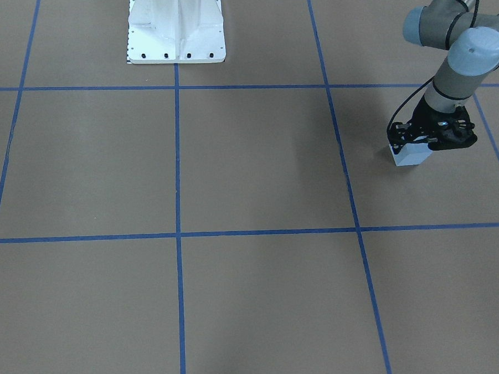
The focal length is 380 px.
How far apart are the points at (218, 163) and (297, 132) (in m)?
0.222
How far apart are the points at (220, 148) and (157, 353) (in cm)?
47.4
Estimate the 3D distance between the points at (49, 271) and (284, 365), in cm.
50.6
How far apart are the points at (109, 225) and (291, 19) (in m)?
0.788
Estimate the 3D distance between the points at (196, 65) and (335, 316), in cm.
70.2
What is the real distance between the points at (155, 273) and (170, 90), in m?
0.475
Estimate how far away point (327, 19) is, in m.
1.126
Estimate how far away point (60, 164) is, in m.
0.888
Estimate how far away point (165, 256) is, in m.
0.816
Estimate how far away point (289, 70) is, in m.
1.041
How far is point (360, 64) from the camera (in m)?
1.060
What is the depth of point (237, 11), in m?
1.122
